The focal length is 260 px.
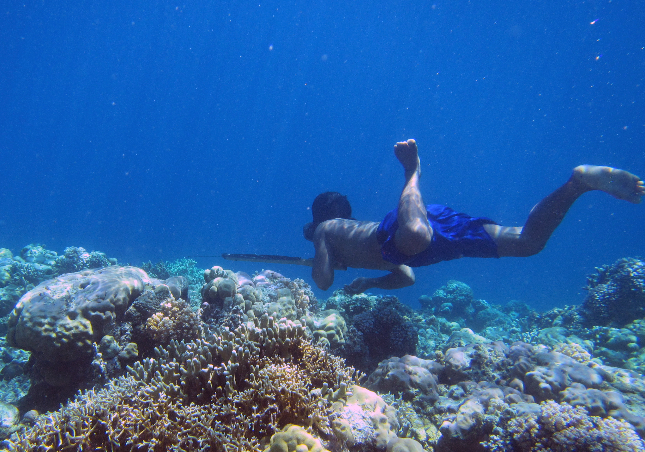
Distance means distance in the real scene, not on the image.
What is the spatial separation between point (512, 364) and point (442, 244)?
6.77 feet

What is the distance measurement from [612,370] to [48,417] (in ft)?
21.8

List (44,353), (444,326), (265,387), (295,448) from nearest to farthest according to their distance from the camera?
1. (295,448)
2. (265,387)
3. (44,353)
4. (444,326)

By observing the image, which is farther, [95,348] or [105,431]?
[95,348]

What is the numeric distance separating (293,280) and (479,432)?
4.15 m

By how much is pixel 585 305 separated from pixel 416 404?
8.28 metres

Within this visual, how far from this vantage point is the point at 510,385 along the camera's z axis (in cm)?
358

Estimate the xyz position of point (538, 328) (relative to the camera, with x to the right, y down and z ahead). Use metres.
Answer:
(7.89, 3.74, 9.69)

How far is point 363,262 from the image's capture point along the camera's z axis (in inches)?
218

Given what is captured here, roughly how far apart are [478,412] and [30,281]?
13702 millimetres

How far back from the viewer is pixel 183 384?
86.9 inches

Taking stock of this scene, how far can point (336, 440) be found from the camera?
202cm

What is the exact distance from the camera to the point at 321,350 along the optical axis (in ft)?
8.77

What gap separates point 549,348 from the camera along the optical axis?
558 cm

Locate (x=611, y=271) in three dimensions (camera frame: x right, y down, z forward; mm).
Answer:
(9136, 1446, 8367)

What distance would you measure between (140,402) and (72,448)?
47 centimetres

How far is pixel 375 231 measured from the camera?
5152 millimetres

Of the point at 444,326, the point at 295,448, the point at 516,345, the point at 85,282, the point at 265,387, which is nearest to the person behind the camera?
the point at 295,448

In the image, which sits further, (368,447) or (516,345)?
(516,345)

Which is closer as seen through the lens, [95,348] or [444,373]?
[95,348]

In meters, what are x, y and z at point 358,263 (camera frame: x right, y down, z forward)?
(0.77, 0.81, 5.64)

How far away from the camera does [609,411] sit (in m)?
2.76

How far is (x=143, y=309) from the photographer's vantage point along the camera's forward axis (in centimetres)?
378
